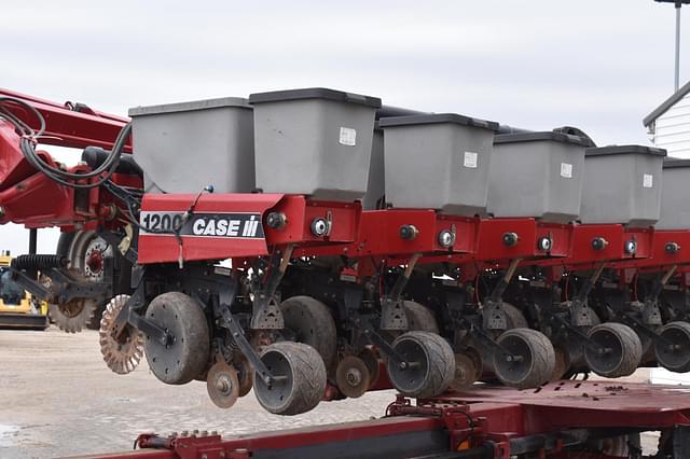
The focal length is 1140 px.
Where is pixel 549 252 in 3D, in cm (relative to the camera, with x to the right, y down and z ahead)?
(142, 16, 789)

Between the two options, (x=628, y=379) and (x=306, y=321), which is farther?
(x=628, y=379)

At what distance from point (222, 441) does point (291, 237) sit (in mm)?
1079

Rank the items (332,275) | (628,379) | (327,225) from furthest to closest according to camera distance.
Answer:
(628,379), (332,275), (327,225)

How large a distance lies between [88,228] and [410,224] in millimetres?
1901

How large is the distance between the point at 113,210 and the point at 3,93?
1148mm

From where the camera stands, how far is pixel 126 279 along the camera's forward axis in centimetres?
670

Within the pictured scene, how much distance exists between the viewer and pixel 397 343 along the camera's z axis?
22.3 ft

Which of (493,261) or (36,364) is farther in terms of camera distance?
(36,364)

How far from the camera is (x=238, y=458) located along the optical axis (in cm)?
541

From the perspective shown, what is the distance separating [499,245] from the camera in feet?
25.4

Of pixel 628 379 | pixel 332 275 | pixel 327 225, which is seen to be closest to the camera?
pixel 327 225

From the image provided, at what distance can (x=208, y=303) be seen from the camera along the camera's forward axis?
250 inches

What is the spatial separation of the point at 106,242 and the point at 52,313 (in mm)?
616

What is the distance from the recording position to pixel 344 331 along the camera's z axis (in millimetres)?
7062

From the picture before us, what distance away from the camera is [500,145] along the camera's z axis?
7.92 metres

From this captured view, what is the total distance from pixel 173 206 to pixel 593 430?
354 centimetres

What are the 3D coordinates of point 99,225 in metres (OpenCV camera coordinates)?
(-1.44, -0.02, 6.68)

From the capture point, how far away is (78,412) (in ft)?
41.7

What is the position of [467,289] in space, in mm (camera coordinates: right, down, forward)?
(862, 421, 8023)

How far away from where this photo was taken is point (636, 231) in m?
8.73

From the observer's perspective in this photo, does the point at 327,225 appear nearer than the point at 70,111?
Yes

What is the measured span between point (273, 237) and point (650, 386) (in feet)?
15.3
